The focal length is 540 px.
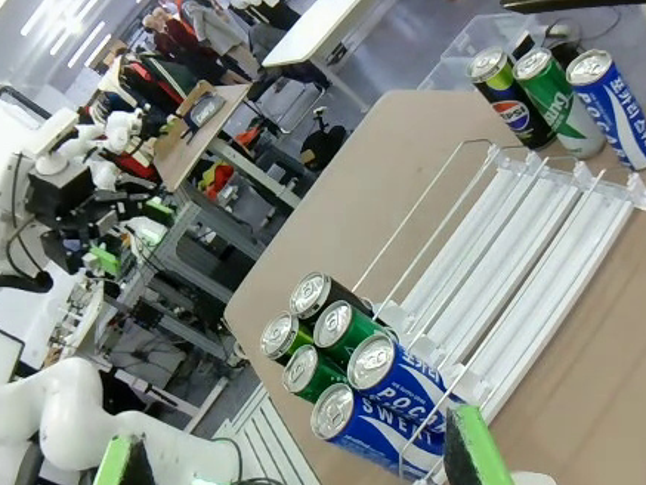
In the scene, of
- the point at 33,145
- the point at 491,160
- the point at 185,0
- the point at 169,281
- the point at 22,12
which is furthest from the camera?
the point at 185,0

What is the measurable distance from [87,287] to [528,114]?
8.894 ft

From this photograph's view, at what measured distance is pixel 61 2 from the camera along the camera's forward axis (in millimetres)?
4170

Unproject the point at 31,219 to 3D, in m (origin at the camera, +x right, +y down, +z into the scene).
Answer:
(-0.347, -0.033, 0.578)

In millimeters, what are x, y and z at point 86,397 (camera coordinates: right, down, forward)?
(-407, 258, 833)

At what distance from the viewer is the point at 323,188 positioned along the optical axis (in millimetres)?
1079

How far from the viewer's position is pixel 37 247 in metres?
0.600

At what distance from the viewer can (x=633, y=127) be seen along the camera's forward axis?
0.474 m

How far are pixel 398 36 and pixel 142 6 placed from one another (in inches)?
101.70

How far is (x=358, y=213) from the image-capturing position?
905 mm

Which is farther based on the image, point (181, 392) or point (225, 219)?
point (181, 392)

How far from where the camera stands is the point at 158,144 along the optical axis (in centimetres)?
314.7

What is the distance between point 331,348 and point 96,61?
16.749ft

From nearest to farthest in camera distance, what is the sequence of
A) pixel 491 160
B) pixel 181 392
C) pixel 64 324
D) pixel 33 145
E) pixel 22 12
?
pixel 33 145 → pixel 491 160 → pixel 64 324 → pixel 181 392 → pixel 22 12

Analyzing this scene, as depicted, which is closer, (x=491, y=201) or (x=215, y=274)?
(x=491, y=201)

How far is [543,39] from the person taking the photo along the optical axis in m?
2.347

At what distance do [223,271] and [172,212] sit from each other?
521 millimetres

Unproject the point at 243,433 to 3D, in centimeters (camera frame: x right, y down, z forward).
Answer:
(-16.5, 38.9, 104.2)

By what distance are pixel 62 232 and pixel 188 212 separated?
1918 millimetres

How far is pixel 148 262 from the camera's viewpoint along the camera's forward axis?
8.033ft

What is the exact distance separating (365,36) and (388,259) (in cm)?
403.3

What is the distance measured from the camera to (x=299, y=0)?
4.573m

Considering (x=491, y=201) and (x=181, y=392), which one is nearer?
(x=491, y=201)
